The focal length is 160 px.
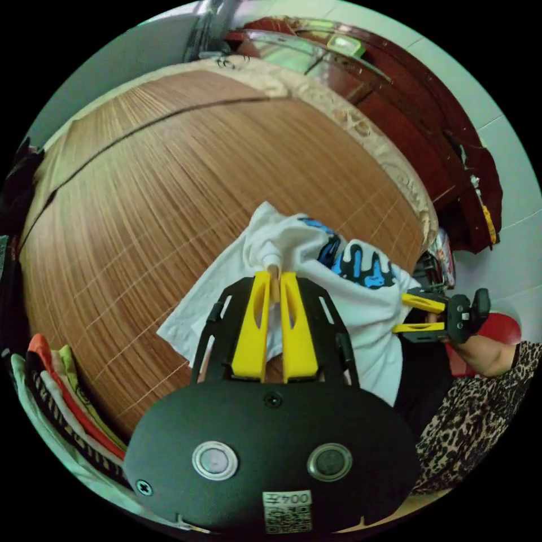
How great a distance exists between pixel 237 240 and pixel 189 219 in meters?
0.131

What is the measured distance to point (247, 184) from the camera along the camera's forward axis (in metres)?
0.400

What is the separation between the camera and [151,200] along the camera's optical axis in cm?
30.6

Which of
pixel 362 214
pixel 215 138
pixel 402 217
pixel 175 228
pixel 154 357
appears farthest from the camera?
pixel 402 217

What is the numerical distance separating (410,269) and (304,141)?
744 millimetres

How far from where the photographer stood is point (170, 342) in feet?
0.904

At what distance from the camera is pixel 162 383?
24.9 cm

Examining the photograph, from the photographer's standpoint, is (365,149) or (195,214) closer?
(195,214)

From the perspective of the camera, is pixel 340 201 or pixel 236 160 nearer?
pixel 236 160

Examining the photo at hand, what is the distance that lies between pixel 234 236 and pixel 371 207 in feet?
1.935

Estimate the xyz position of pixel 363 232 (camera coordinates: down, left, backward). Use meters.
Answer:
(-0.157, -0.325, -0.514)

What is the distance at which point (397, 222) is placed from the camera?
62.5cm

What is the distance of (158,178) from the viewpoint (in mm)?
318

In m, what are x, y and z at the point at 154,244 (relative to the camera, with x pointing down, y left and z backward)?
(-0.070, 0.274, -0.298)

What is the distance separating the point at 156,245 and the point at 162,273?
69mm

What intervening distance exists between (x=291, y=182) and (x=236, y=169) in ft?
0.566

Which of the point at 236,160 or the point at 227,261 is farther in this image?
the point at 236,160

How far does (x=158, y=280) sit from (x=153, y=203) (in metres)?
0.201

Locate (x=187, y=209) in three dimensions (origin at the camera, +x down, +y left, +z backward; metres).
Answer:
(-0.161, 0.215, -0.335)

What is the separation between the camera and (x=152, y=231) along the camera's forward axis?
0.299 m

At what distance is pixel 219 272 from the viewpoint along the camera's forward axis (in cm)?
32.6

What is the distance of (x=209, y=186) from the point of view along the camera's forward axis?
363 mm

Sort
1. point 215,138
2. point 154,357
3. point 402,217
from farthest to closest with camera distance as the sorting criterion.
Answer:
point 402,217, point 215,138, point 154,357
